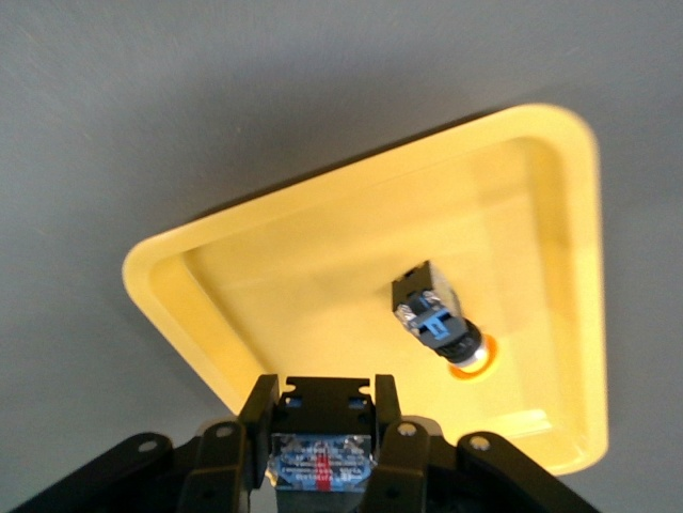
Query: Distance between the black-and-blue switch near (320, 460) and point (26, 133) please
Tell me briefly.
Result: Estimated: 237 millimeters.
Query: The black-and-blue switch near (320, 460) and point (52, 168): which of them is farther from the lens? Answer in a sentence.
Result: It would be point (52, 168).
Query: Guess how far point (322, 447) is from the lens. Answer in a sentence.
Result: That's 131 millimeters.
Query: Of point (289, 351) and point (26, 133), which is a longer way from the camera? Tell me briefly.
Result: Looks like point (289, 351).
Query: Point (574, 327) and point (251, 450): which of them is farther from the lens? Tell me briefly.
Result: Point (574, 327), I'd say.
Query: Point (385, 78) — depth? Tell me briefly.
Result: Estimated at 209 millimeters.
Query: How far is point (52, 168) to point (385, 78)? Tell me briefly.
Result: About 198 millimeters apart.
